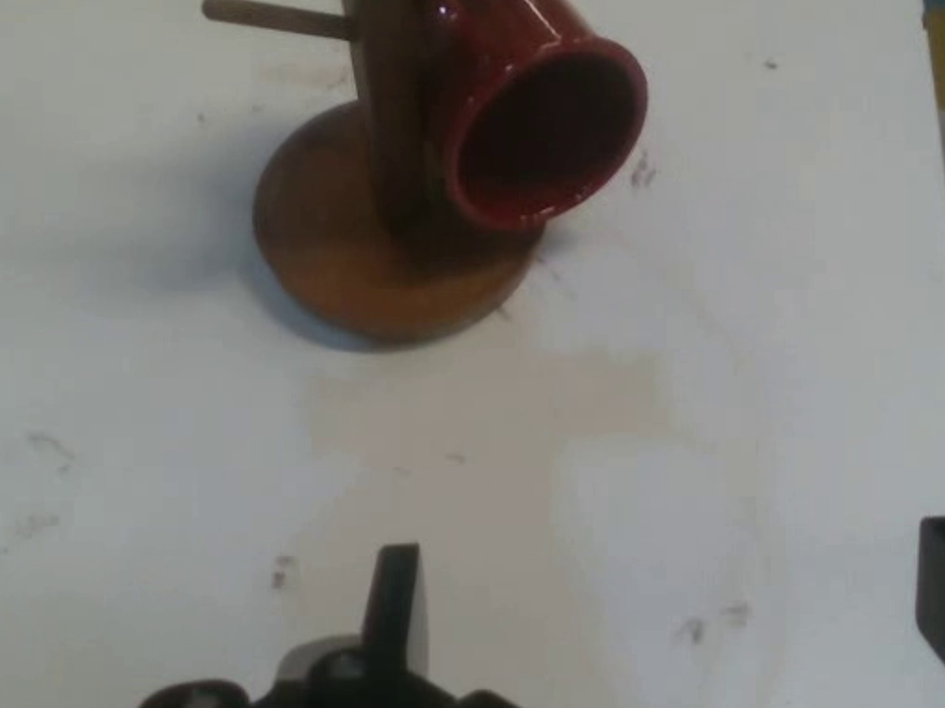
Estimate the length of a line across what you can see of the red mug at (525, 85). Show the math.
Physical size ≈ 9.1 cm
Endpoints: (424, 120), (627, 51)
Size in pixels = √((627 - 424)² + (120 - 51)²) = 214 px
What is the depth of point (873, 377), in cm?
52.1
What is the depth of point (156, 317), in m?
0.550
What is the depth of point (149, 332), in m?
0.546
